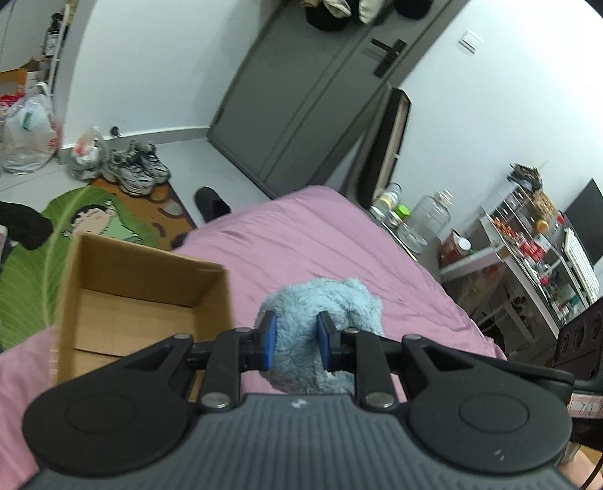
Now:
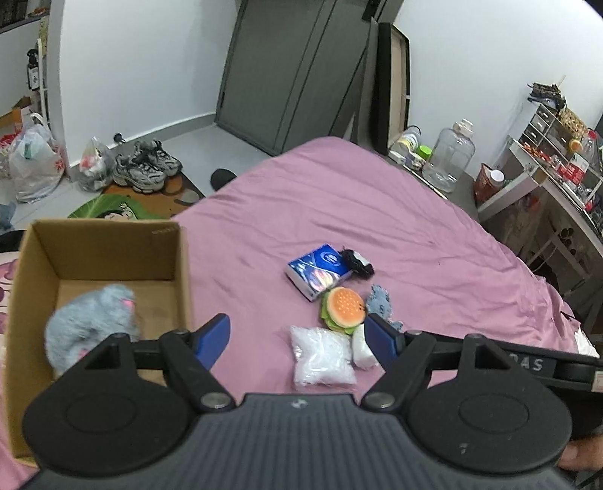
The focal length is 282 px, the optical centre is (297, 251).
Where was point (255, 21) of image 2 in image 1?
[272, 48]
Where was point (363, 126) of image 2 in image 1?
[355, 180]
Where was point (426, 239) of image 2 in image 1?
[396, 296]
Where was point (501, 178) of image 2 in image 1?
[468, 247]
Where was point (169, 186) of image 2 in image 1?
[155, 193]
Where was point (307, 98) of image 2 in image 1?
[301, 135]
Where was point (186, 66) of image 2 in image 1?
[195, 76]
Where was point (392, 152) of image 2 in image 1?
[373, 207]
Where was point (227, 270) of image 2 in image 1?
[237, 304]
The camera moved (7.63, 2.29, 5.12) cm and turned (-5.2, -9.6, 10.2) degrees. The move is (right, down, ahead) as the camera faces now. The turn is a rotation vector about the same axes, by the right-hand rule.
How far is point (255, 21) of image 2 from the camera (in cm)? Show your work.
In image 1: (272, 48)
Lens distortion: too large to triangulate
Depth: about 105.3 cm
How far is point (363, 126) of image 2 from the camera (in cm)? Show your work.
In image 1: (355, 180)
Lens distortion: too large to triangulate
Depth: about 73.7 cm
